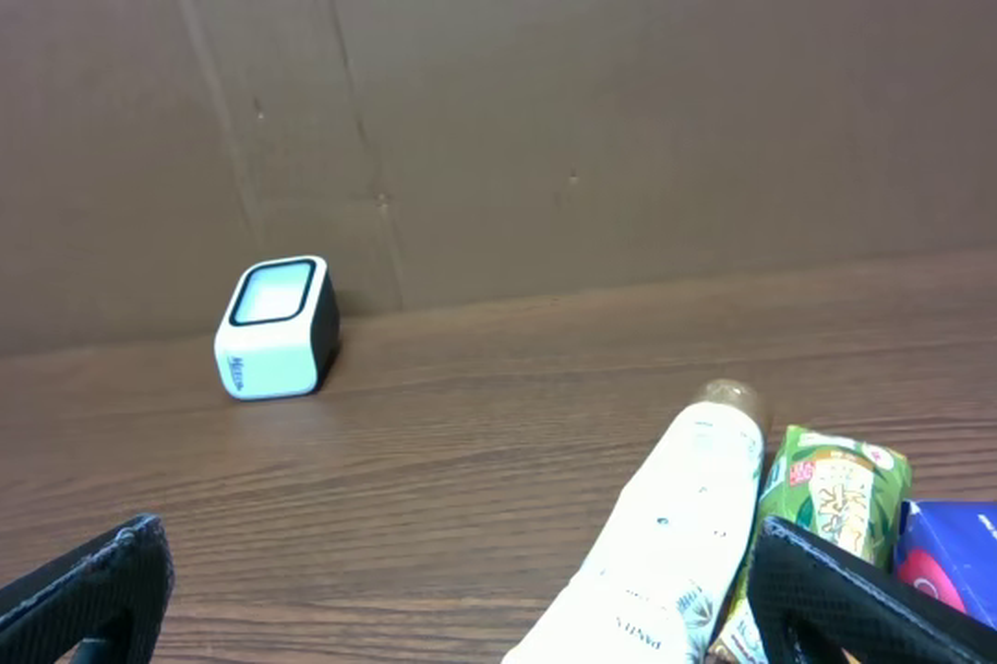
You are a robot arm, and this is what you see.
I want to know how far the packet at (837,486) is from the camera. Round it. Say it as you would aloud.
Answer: Twenty-six centimetres.
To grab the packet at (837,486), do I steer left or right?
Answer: Right.
